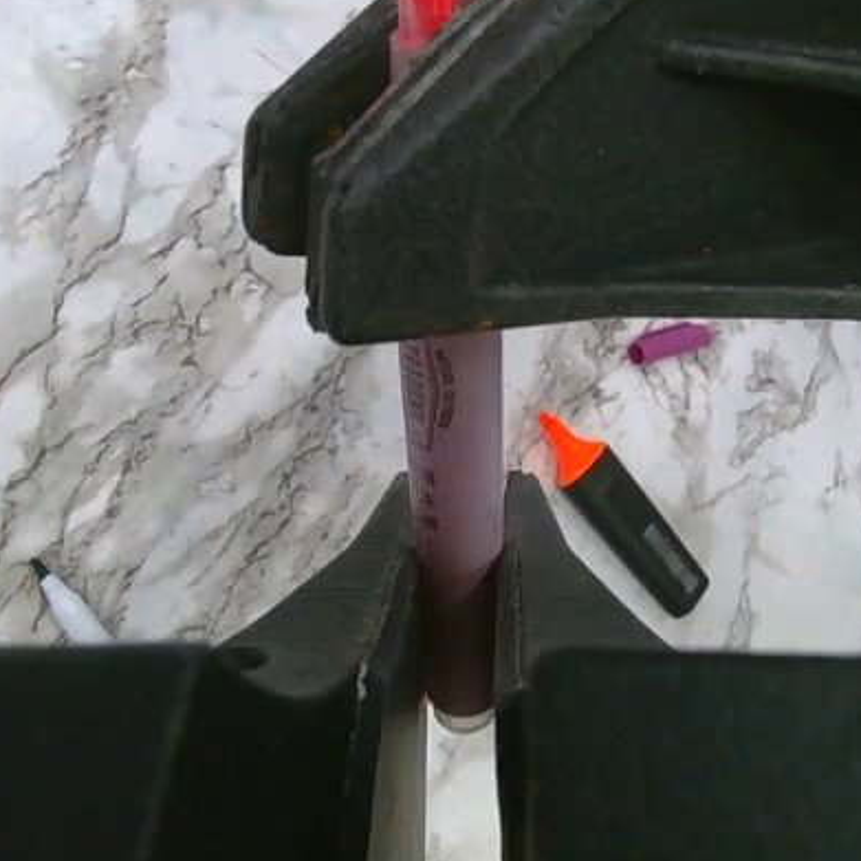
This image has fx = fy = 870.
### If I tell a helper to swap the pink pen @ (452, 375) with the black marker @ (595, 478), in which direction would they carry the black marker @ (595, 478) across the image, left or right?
Left.

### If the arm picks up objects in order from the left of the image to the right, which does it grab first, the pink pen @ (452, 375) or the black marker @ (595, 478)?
The pink pen.

